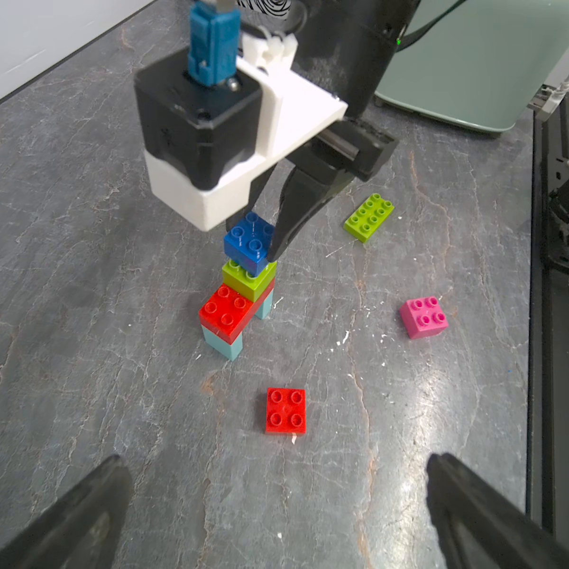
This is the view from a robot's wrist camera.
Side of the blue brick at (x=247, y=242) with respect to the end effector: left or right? left
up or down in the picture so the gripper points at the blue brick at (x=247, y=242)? up
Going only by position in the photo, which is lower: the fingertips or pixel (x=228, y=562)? pixel (x=228, y=562)
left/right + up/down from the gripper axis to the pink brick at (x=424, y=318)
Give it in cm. right by 14.0 cm, down by 7.5 cm
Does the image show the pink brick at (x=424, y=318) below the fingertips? no
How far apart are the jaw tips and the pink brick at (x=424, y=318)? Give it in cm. ~25.2 cm
